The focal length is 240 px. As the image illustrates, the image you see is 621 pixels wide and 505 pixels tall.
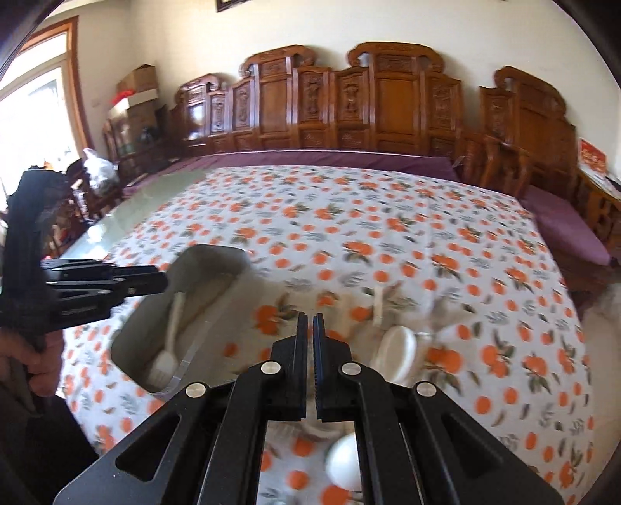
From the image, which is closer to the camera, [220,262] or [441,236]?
[220,262]

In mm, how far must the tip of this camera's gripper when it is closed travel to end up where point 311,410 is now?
121

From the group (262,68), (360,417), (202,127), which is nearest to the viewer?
(360,417)

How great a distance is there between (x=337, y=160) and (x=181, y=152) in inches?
55.71

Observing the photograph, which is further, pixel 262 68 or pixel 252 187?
pixel 262 68

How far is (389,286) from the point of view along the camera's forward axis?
0.991 ft

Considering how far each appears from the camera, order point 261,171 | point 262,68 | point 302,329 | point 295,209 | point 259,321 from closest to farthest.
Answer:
point 302,329 < point 259,321 < point 295,209 < point 261,171 < point 262,68

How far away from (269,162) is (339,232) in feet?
2.918

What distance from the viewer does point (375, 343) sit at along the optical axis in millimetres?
242

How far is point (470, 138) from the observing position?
27.19 inches

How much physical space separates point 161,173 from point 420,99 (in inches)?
66.32

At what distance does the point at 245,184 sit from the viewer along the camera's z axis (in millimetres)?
620

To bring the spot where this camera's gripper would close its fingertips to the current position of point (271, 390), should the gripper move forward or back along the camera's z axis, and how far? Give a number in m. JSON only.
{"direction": "back", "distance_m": 0.057}

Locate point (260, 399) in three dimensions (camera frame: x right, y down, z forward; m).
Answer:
(-0.015, 0.043, 0.065)

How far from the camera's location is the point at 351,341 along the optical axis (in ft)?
0.815

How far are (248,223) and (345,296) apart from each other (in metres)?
0.260

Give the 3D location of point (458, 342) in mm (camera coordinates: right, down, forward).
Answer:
(171, 92, 224)

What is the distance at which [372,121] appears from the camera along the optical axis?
1067 millimetres

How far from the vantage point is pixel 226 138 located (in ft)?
4.706

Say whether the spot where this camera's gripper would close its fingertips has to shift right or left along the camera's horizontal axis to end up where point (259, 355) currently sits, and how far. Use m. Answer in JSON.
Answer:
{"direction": "left", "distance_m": 0.055}

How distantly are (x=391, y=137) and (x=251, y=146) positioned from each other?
86.9 centimetres

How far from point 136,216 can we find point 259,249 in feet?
1.684

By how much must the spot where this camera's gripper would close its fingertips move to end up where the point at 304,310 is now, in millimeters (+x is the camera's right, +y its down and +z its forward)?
(-7, 22, 158)

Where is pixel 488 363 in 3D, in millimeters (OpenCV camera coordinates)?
(203, 114, 195)

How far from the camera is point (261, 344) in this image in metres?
0.255

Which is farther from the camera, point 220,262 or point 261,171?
point 261,171

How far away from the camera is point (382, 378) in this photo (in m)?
0.073
